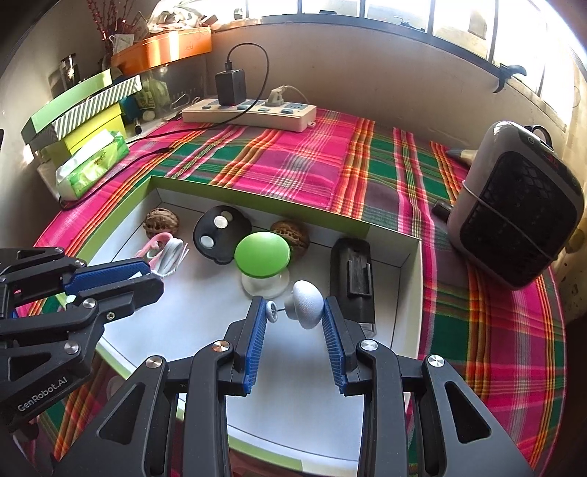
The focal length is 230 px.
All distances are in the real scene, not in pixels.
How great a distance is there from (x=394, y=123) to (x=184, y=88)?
0.505 m

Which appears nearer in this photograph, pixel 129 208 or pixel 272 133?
pixel 129 208

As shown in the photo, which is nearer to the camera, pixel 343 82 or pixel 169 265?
pixel 169 265

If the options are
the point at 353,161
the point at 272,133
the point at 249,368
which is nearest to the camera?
the point at 249,368

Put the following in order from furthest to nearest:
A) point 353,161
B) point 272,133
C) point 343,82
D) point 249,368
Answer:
point 343,82, point 272,133, point 353,161, point 249,368

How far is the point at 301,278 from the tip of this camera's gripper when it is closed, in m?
0.031

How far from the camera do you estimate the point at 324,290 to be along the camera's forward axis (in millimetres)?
150

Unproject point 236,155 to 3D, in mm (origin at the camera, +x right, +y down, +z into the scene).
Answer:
(-70, -114, 261)

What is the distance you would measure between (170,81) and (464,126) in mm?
661

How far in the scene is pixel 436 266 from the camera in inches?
6.45

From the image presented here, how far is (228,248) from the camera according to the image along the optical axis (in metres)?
0.157

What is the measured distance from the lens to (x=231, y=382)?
2.54 inches

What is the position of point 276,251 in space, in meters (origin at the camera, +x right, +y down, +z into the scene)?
(-0.009, 0.003, 0.133)

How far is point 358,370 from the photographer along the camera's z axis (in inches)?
2.73

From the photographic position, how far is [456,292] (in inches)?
5.81

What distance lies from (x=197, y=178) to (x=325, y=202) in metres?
0.145

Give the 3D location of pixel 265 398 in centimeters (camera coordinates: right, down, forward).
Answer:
(-1.5, 8.7, 10.8)

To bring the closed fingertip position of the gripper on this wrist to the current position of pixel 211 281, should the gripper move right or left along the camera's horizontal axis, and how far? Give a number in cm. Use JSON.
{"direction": "left", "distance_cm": 5.9}

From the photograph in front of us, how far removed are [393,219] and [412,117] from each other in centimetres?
33.8

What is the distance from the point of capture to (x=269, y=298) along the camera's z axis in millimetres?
146

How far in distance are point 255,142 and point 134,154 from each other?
0.706ft

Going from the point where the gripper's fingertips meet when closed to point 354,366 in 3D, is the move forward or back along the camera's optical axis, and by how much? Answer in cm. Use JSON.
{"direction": "back", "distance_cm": 5.9}

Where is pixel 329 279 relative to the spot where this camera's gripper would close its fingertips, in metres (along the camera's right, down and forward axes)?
(0.025, -0.013, 0.025)

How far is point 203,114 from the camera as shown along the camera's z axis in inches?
13.35

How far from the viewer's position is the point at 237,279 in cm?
15.5

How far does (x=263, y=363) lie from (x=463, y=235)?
18.4 centimetres

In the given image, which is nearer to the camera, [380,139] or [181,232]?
[181,232]
